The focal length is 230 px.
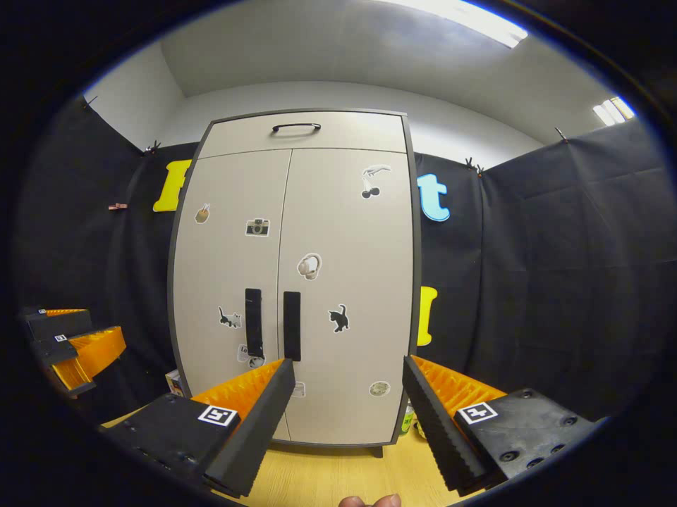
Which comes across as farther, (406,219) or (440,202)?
(440,202)

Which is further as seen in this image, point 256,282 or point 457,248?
point 457,248

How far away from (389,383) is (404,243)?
0.321m

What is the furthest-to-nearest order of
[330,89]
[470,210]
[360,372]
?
[330,89]
[470,210]
[360,372]

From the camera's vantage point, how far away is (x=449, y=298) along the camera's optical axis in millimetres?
1051

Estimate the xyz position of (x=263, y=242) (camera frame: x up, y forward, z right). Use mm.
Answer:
(25, 440, -152)

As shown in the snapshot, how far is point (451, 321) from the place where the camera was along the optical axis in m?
1.039

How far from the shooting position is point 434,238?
108.4 cm

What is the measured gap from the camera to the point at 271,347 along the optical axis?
0.400m

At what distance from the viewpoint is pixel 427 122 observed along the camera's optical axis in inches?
51.62

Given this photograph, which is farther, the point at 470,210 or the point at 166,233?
the point at 470,210

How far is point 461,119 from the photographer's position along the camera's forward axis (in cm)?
136.9

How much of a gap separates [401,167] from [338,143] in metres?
0.160

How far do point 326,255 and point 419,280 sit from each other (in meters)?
0.183

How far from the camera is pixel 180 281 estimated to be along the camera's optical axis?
43.9 centimetres

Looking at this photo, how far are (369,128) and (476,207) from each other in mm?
893

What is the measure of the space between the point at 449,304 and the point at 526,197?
72.5 centimetres

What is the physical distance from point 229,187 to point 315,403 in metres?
0.576

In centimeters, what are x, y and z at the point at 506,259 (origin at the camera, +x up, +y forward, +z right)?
(-2.6, 83.1, 77.0)

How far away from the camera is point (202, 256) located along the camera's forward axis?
0.450m

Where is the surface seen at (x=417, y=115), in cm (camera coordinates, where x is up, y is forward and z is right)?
(120.9, 134.9, 58.4)

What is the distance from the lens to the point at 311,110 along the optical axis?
499 mm

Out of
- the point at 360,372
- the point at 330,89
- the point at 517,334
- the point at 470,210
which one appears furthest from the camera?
the point at 330,89
